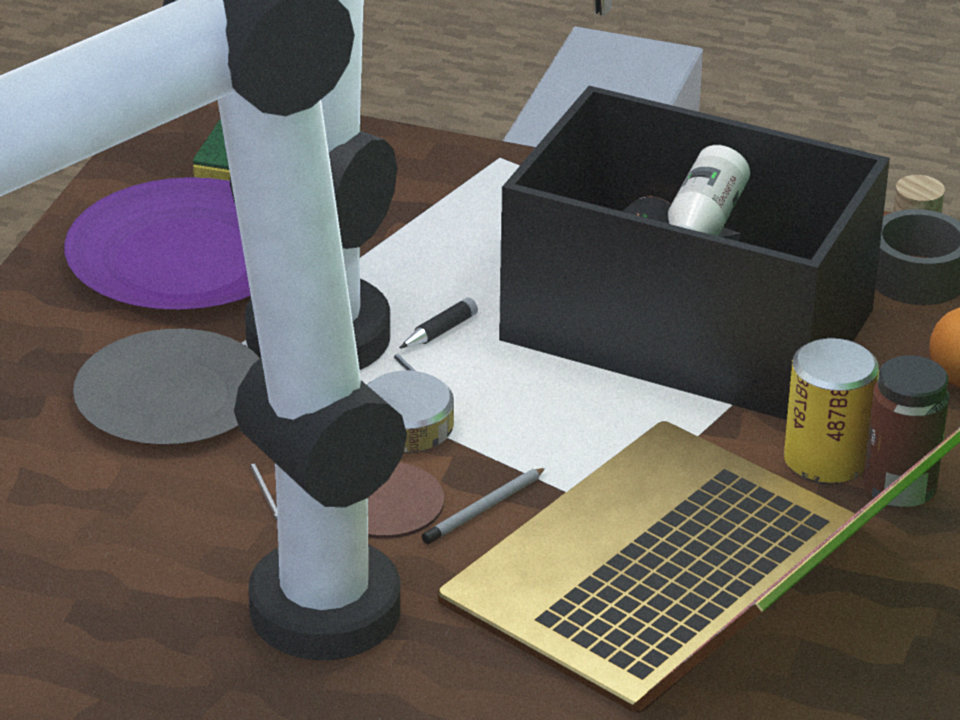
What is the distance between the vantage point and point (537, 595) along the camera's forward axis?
92.05 inches

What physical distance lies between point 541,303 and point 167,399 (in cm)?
35.3

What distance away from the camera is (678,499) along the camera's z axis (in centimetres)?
244.3

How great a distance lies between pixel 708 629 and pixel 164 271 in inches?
28.25

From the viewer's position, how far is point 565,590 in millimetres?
2344

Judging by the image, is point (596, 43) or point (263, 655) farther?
point (596, 43)

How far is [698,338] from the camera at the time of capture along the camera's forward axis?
2.550 meters

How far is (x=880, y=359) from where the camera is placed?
263.5cm

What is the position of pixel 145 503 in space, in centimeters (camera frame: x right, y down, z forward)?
(-28.9, 12.4, 245.1)

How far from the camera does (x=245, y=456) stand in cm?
250.6

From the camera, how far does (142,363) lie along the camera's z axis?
2607 mm

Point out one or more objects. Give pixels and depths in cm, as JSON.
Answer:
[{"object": "jar", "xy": [906, 427], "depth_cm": 239.9}]

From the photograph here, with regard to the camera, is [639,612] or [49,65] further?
[639,612]

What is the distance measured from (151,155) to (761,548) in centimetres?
86.0

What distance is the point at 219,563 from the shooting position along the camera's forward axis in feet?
7.830

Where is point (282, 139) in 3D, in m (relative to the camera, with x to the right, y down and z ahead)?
(-0.140, -0.156, 2.007)

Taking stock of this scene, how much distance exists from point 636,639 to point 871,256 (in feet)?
1.723

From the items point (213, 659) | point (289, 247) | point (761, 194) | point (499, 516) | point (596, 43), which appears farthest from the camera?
point (596, 43)
